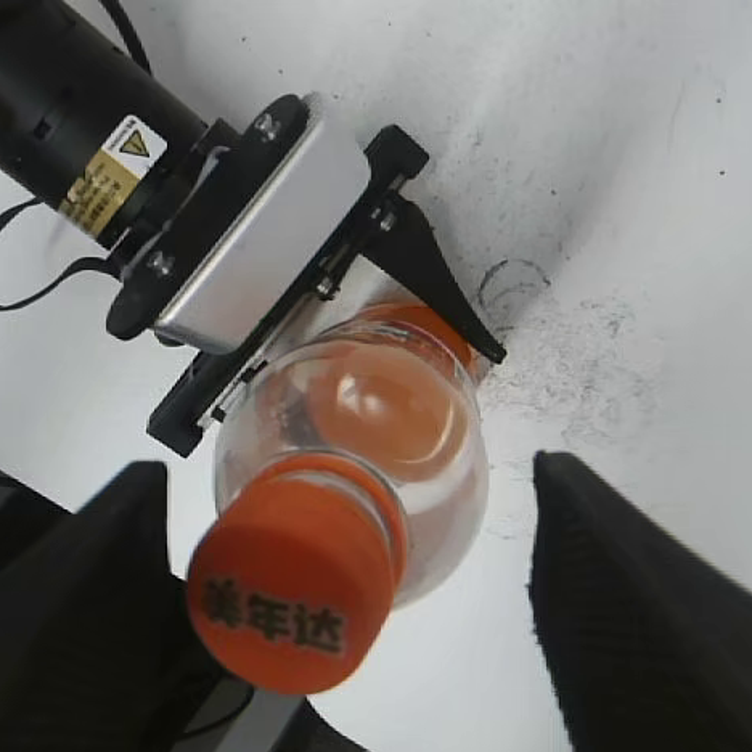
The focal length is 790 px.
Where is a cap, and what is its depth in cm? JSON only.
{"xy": [296, 571], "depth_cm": 10.3}
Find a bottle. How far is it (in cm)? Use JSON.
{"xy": [352, 461], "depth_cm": 12.1}
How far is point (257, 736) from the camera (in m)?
0.814
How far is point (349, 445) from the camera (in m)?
0.141
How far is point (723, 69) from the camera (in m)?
0.311
